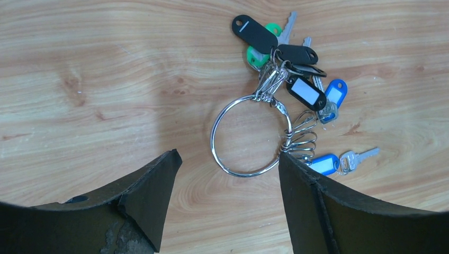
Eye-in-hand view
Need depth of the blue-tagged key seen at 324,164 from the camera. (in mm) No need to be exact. 247 mm
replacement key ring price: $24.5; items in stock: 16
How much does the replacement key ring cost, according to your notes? The replacement key ring costs $24.5.
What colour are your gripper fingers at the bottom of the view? Your gripper fingers are black.
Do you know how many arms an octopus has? Eight arms
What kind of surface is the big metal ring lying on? A wooden surface
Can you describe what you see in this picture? I see a large metal ring holding several keys with black, blue and green tags on a light wooden surface, with my two black gripper fingers in front of it.
